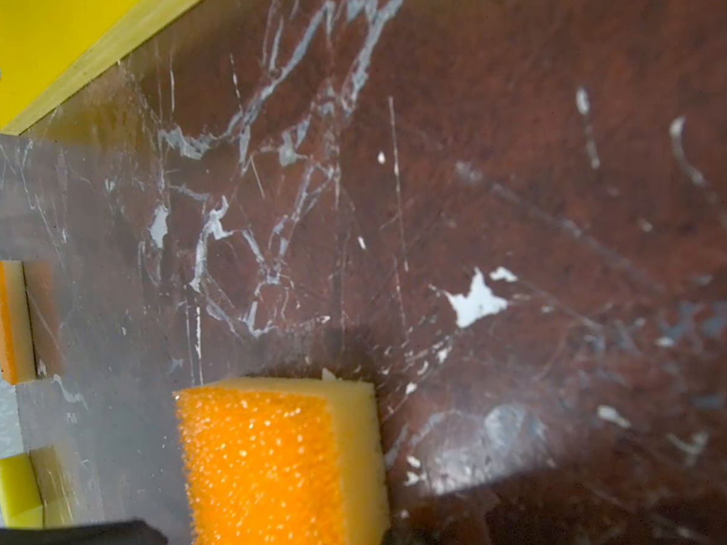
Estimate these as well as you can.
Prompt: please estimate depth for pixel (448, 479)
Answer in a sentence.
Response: From the look of it, pixel (448, 479) is 8.4 cm from the camera.

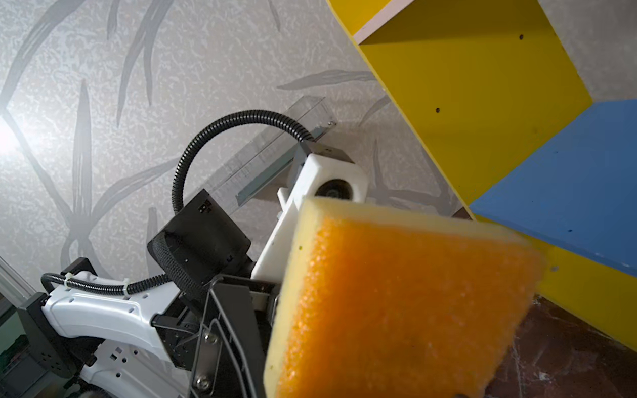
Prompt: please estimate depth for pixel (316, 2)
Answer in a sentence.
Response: From the look of it, pixel (316, 2) is 73.8 cm from the camera.

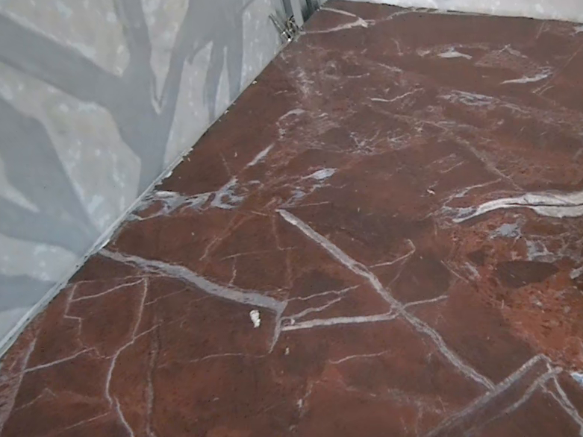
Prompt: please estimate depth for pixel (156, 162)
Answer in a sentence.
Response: From the look of it, pixel (156, 162) is 39.8 cm from the camera.

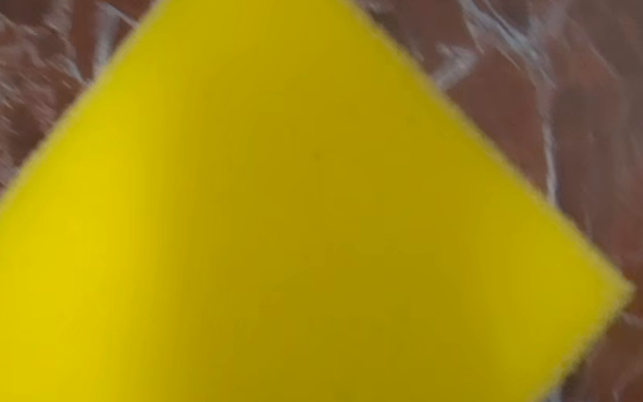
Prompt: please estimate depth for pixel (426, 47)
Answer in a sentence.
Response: From the look of it, pixel (426, 47) is 17.3 cm from the camera.

